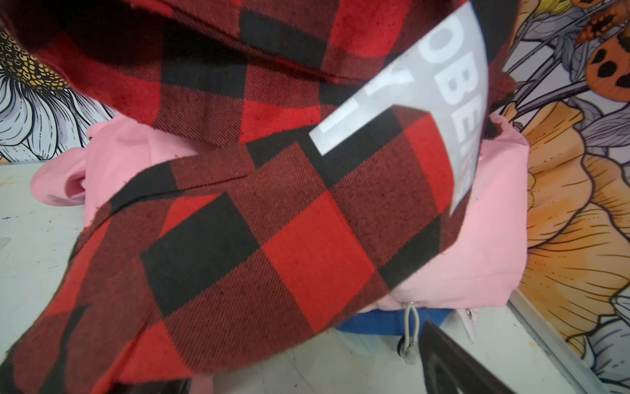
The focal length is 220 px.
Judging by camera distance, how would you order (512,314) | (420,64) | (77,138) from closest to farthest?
(420,64) < (512,314) < (77,138)

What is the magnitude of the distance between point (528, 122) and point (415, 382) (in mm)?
285

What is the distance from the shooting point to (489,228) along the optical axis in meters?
0.133

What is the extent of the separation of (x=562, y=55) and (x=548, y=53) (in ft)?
0.042

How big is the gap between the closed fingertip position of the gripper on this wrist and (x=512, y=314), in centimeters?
22.4

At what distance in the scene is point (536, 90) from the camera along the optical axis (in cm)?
24.0

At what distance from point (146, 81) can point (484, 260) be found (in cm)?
19.1

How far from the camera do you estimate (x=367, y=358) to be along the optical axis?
0.574ft

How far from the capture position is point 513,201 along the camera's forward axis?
13.9 cm

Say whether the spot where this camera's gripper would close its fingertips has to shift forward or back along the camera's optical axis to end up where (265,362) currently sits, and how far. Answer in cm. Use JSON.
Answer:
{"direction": "forward", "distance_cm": 7.7}

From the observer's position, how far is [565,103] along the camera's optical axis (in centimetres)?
21.8

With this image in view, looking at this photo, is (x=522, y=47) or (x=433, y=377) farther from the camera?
(x=522, y=47)

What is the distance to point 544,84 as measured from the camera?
23.3 centimetres

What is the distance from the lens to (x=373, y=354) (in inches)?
6.97

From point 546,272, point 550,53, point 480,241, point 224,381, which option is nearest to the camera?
point 480,241

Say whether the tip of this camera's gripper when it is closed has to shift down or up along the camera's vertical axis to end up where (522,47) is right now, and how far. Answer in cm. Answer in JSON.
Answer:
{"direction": "up", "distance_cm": 22.0}

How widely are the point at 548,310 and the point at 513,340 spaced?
0.367 feet

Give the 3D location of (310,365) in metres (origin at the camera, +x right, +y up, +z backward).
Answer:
(0.001, -0.115, -0.171)

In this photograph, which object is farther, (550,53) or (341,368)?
(550,53)

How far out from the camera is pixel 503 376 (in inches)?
6.71

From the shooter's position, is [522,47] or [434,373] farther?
[522,47]

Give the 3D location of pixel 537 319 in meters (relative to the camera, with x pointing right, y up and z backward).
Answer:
(0.254, -0.116, -0.244)

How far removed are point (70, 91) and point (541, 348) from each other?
0.650 m

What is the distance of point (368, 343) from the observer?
18.3 centimetres

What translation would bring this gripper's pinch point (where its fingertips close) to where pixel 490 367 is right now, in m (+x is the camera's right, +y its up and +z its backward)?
(0.145, -0.068, -0.080)

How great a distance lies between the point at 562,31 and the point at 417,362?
1.055ft

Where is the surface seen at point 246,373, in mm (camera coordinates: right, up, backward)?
(-47, -117, -166)
